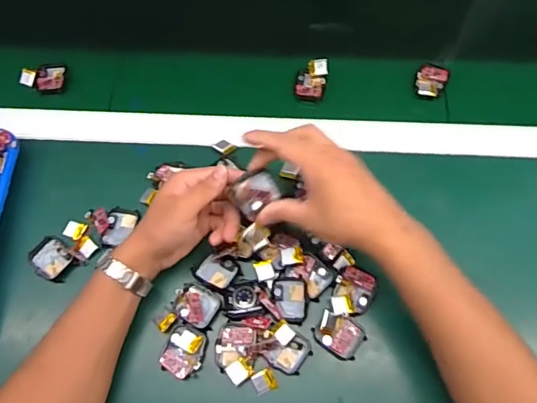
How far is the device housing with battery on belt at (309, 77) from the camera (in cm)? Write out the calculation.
Endpoints: (313, 59), (313, 101)
True span ~ 5.3 cm
Span in the image = 101 - 59 = 42 px
Focal length ~ 470 px
Depth = focal length * true span / span in the image = 470 * 5.3 / 42 = 59.3 cm
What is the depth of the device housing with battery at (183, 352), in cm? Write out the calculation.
Endpoints: (196, 329), (174, 376)
True span ~ 5.2 cm
Span in the image = sqrt((196 - 174)**2 + (376 - 329)**2) = 52 px
Depth = focal length * true span / span in the image = 470 * 5.2 / 52 = 47.0 cm
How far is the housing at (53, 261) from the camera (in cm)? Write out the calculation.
Endpoints: (66, 244), (36, 273)
True span ~ 4.5 cm
Span in the image = sqrt((66 - 36)**2 + (273 - 244)**2) = 42 px
Depth = focal length * true span / span in the image = 470 * 4.5 / 42 = 50.4 cm
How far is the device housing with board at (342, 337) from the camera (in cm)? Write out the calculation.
Endpoints: (323, 310), (366, 339)
True span ~ 5.1 cm
Span in the image = sqrt((366 - 323)**2 + (339 - 310)**2) = 52 px
Depth = focal length * true span / span in the image = 470 * 5.1 / 52 = 46.1 cm
